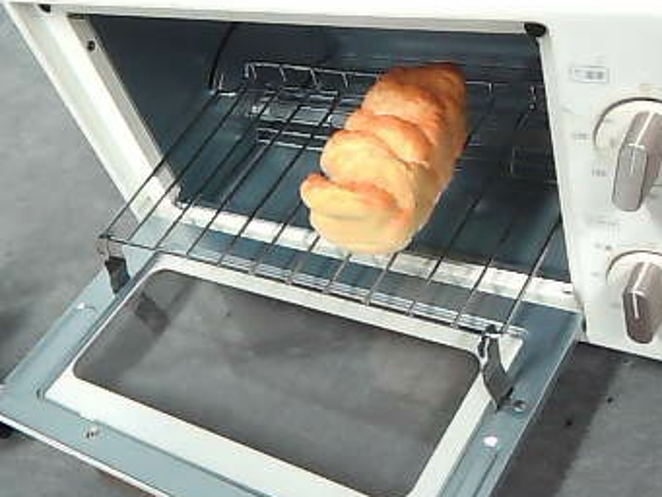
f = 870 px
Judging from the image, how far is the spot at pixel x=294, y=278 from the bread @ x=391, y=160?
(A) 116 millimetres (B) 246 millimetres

A

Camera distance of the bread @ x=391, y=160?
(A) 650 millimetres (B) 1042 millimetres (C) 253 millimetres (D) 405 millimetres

D

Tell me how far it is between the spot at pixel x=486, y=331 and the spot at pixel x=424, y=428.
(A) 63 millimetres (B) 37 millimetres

A

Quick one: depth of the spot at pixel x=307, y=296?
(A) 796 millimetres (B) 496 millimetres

B

